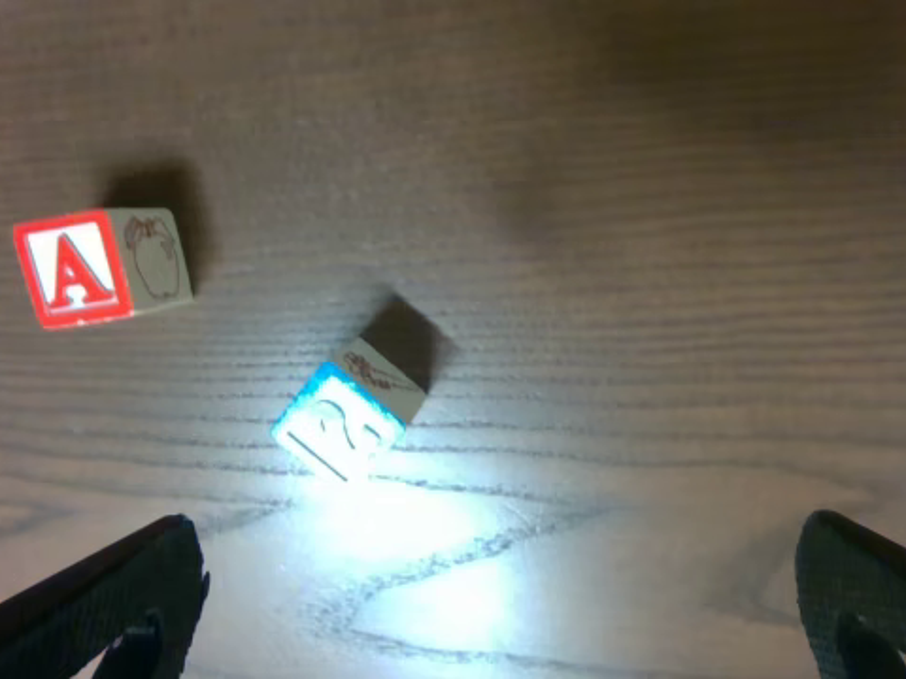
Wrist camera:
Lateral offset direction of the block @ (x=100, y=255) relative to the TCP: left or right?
Left.
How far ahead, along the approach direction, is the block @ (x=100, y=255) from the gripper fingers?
86 millimeters.
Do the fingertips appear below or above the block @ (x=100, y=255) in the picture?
Below.
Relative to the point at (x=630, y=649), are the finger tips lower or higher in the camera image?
Higher.
